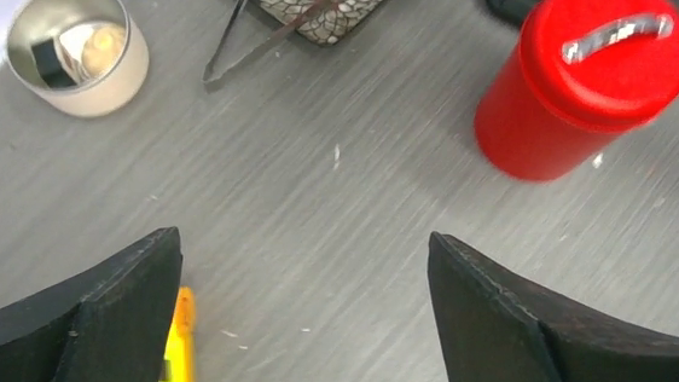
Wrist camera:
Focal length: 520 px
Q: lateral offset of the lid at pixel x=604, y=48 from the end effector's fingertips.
From here, 19.2 centimetres right.
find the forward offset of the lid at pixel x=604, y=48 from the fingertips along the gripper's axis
I'd say 19.8 centimetres.
